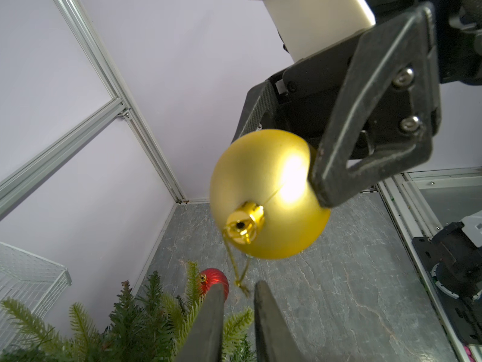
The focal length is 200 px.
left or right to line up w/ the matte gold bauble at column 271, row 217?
right
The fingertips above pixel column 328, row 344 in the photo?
yes
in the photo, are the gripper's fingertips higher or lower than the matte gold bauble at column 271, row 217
lower
